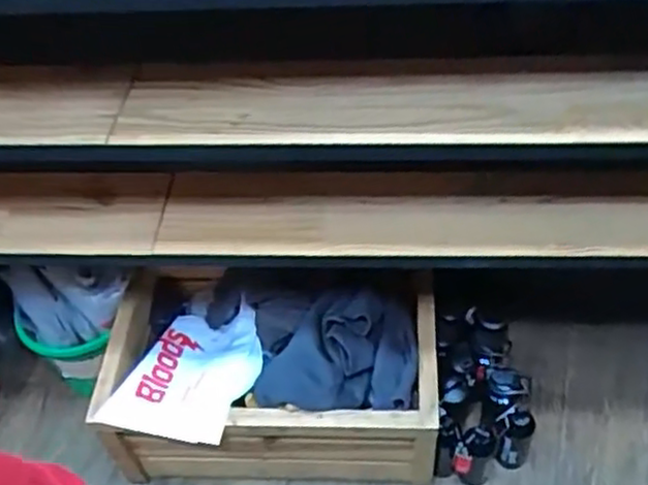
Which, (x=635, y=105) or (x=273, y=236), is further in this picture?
(x=273, y=236)

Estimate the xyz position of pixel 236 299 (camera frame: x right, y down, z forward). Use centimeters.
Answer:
(-18.9, 12.4, 158.8)

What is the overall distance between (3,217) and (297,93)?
0.532 metres

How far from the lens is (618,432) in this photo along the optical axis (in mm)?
1551

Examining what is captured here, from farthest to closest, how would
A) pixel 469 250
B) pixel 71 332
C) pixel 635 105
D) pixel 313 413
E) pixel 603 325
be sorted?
pixel 603 325, pixel 71 332, pixel 313 413, pixel 469 250, pixel 635 105

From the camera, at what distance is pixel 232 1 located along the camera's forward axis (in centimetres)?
76.5

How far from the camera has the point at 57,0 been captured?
2.574 ft

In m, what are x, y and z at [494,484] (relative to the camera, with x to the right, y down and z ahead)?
(0.347, 0.493, 1.483)

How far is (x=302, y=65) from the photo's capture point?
3.524 feet

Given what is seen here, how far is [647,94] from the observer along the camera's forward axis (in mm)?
933

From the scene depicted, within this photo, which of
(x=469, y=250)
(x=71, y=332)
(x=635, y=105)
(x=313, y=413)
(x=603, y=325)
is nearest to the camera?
(x=635, y=105)

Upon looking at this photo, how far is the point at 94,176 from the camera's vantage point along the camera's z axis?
1.226m

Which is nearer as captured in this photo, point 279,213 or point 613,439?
point 279,213

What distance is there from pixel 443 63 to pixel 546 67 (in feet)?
0.454

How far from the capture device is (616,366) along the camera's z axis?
163.2 centimetres

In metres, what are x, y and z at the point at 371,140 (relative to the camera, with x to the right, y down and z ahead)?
(0.062, -0.133, 0.955)

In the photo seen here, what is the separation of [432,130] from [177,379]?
758 mm

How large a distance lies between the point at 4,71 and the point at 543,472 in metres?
1.247

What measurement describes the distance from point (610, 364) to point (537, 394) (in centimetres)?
18.7

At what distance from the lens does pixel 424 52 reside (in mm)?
992

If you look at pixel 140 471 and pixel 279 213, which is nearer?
pixel 279 213

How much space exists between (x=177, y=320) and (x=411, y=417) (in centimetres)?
58.1

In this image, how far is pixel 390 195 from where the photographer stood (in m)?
1.197
